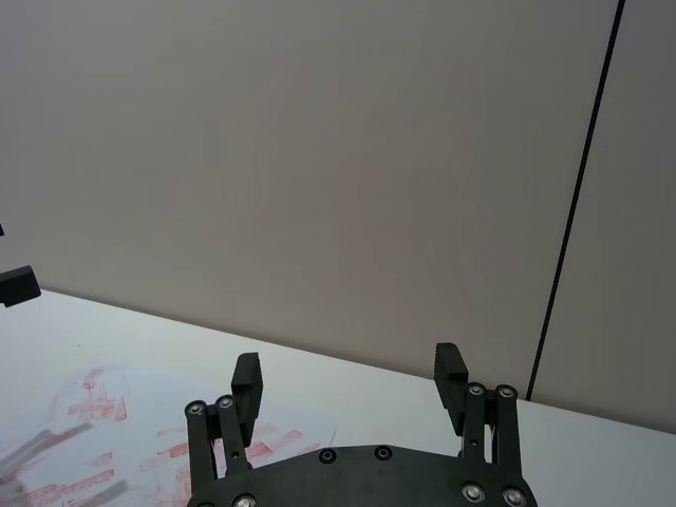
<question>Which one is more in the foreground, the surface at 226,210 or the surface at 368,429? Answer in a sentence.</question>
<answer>In the comparison between the surface at 226,210 and the surface at 368,429, the closer to the camera is the surface at 368,429.</answer>
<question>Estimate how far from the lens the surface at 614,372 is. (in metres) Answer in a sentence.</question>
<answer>In camera coordinates, the surface at 614,372 has a depth of 0.428 m.</answer>
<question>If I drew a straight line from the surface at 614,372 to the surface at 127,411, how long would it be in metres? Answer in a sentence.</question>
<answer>The actual distance between the surface at 614,372 and the surface at 127,411 is close to 0.493 m.</answer>
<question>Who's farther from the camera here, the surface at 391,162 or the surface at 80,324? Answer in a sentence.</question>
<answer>Ranking the surface at 391,162 and the surface at 80,324 by depth, the farther comes out as the surface at 80,324.</answer>
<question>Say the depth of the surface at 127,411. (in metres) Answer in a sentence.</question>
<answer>The estimated depth of the surface at 127,411 from the camera is 0.396 m.</answer>
